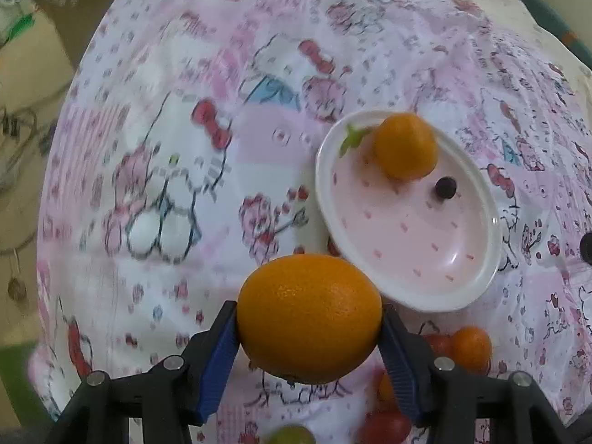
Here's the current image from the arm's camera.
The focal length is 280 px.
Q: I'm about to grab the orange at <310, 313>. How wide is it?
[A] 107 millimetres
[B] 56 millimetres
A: [B] 56 millimetres
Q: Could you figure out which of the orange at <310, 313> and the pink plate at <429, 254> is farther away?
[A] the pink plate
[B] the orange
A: [A] the pink plate
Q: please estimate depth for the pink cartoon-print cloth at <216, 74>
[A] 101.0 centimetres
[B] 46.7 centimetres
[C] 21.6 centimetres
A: [C] 21.6 centimetres
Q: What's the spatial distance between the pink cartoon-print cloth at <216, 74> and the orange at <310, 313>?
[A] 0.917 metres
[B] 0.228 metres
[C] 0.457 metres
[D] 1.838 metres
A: [B] 0.228 metres
